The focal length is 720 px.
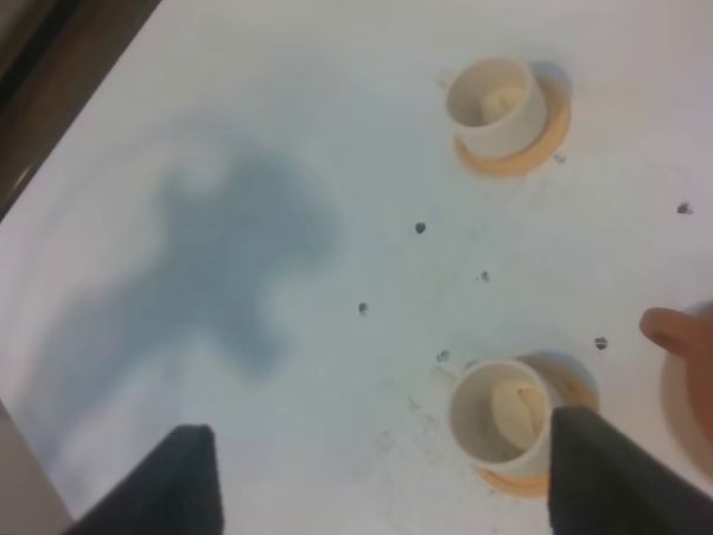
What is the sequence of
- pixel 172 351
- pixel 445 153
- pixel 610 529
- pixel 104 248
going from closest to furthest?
pixel 610 529, pixel 445 153, pixel 172 351, pixel 104 248

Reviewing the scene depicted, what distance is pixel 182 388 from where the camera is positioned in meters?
0.525

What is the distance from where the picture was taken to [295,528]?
439mm

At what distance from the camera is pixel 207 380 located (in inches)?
20.32

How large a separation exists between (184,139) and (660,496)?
1.908 feet

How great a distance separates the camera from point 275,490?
0.456 meters

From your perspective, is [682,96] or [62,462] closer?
[682,96]

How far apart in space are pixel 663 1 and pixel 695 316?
19.8 cm

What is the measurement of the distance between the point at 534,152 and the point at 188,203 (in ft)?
0.944

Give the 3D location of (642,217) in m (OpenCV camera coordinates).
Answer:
(0.157, -0.027, 0.400)

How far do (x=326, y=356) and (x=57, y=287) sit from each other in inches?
11.74

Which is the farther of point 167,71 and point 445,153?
point 167,71

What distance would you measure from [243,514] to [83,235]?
0.313m

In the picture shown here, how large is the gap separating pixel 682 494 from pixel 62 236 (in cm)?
65.4

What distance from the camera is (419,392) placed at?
0.430 meters

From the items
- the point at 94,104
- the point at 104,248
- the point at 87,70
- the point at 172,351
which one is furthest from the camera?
the point at 87,70

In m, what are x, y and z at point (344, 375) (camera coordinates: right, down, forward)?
(-0.008, 0.069, 0.460)

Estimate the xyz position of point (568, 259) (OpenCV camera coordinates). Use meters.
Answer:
(0.121, -0.005, 0.412)

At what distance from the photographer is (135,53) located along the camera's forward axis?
70.5 cm

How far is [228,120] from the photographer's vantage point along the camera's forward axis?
0.601 metres

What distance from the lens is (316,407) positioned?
1.518 ft

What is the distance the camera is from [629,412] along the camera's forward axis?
368mm
